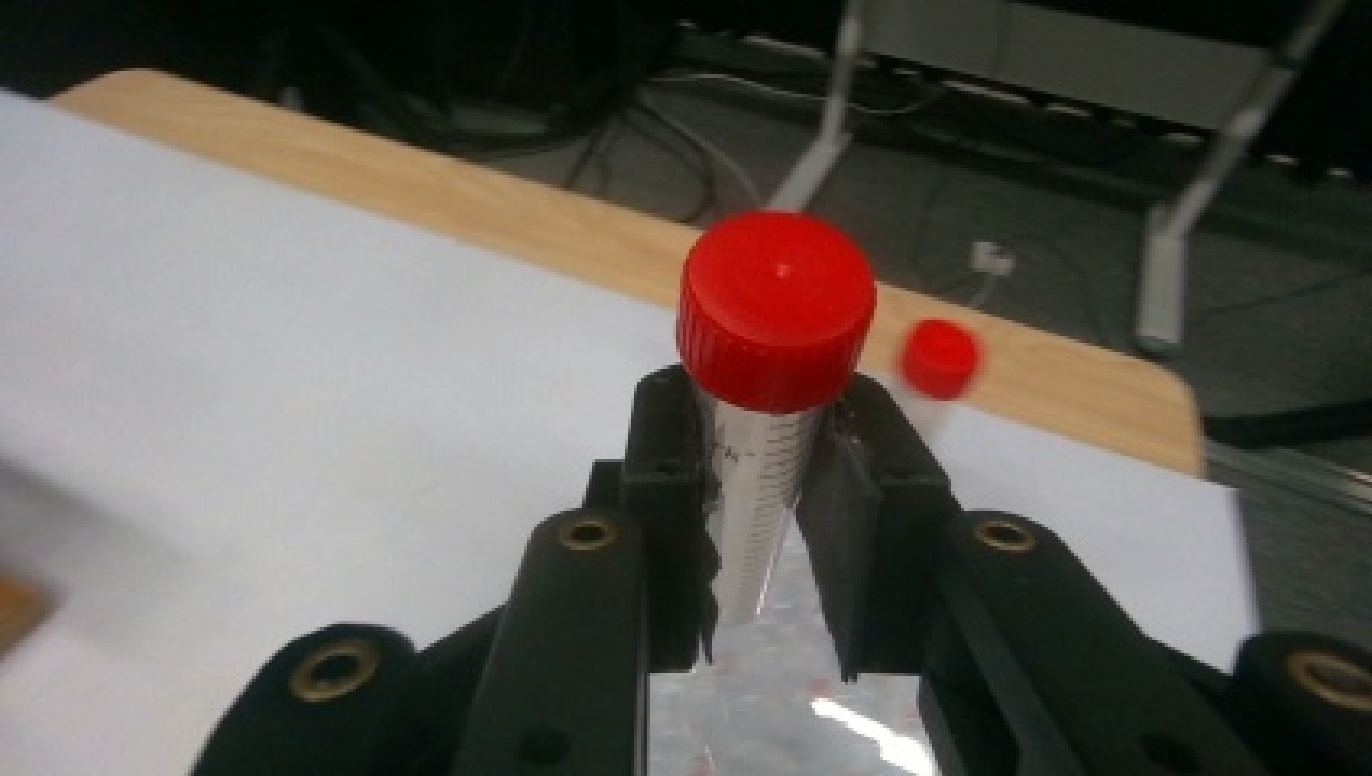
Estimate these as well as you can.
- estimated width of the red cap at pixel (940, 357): 1.8cm.
